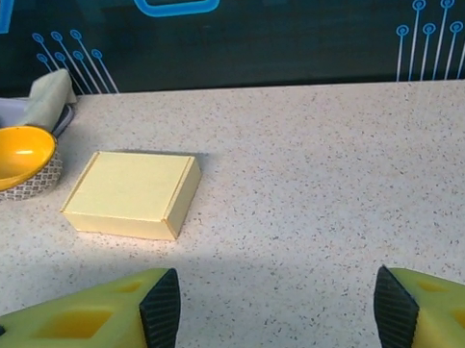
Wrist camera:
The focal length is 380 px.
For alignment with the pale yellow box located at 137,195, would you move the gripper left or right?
Left.
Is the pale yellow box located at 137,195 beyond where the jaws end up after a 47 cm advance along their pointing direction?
No.
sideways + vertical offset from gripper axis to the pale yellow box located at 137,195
Left: 17.2 cm, down: 19.1 cm.
